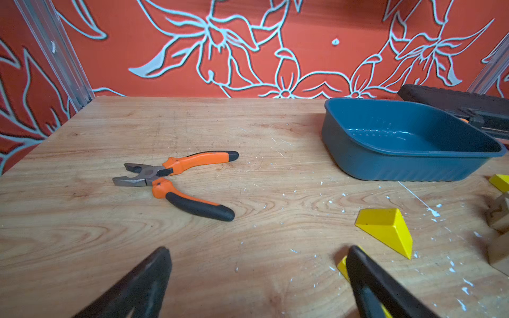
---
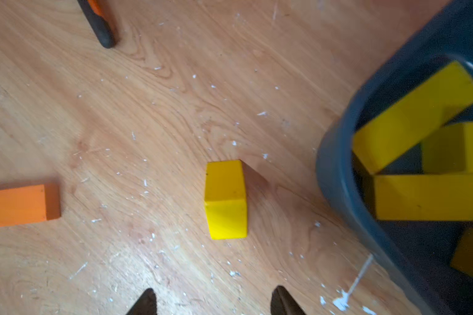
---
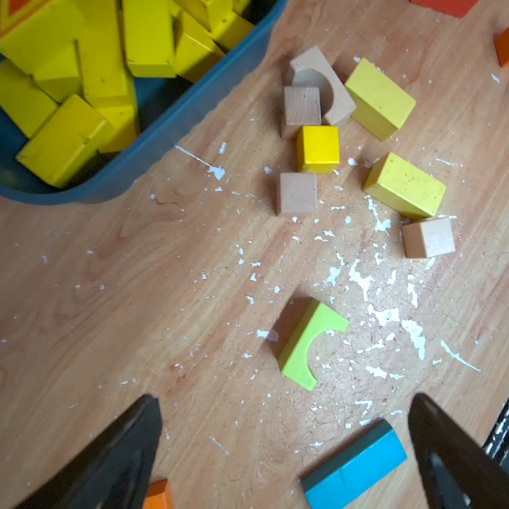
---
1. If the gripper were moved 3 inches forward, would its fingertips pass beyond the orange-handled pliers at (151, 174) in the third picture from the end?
No.
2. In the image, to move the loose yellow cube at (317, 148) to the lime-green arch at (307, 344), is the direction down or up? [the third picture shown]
down
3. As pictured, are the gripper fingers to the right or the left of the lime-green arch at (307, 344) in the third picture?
left
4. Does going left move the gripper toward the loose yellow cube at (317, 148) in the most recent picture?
No.
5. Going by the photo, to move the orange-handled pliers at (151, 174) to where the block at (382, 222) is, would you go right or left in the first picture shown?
right
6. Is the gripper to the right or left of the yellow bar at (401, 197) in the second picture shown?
left
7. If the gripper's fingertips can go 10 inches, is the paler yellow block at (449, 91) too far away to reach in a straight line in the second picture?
No.
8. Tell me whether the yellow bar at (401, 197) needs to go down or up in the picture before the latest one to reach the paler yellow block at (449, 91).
up
